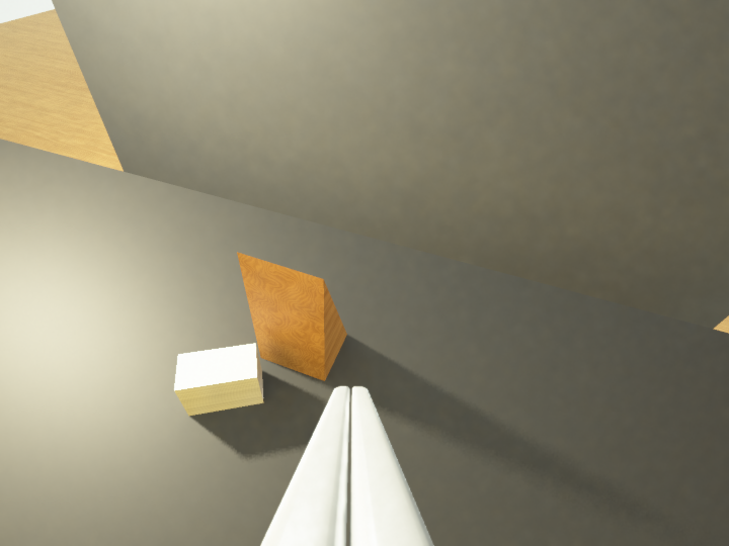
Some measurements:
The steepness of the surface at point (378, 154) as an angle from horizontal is 90 degrees.
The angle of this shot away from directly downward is 44 degrees.
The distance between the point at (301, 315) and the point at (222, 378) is 100 mm.
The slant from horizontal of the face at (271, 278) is 90 degrees.
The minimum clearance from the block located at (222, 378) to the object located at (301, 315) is 14 mm.
